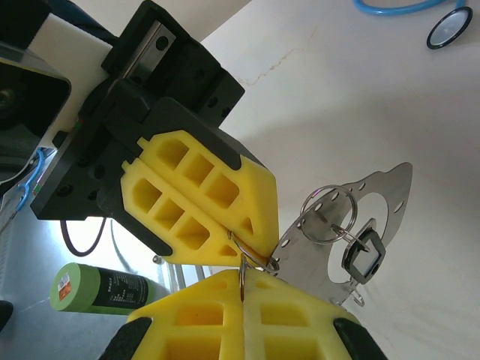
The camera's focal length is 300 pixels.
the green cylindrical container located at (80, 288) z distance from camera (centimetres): 29.5
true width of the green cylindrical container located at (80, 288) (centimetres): 4.8
